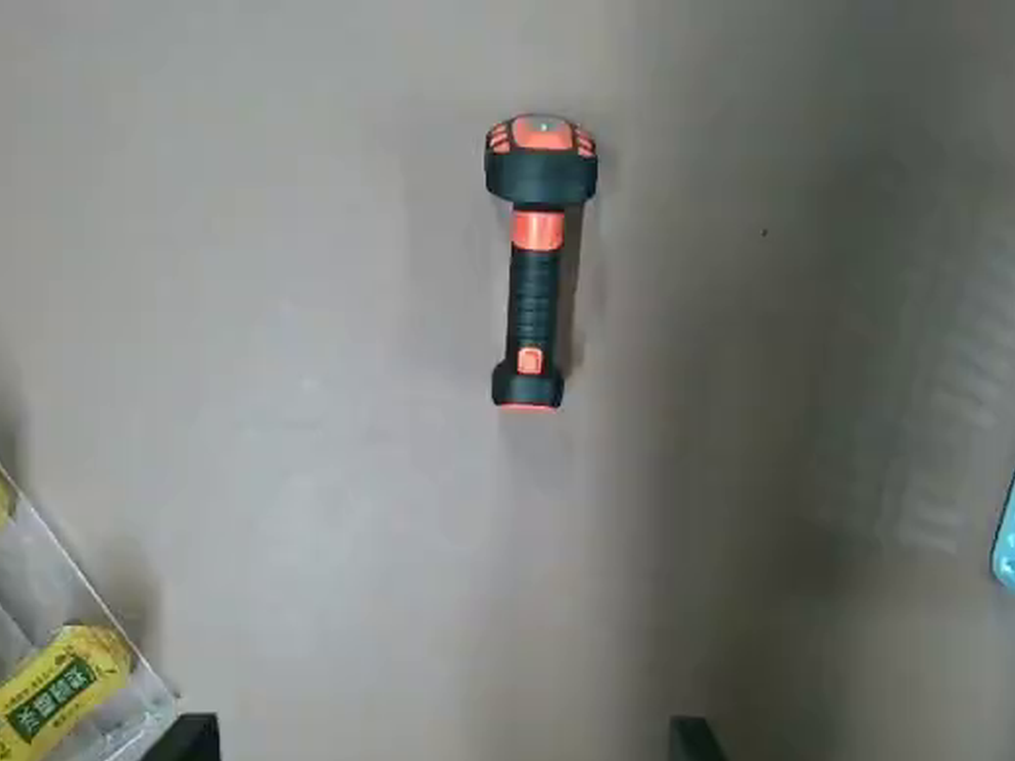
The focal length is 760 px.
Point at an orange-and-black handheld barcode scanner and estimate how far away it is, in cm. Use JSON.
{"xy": [539, 155], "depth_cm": 45.5}
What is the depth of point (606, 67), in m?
0.513
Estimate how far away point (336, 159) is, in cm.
52.9
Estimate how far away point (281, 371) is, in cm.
56.4
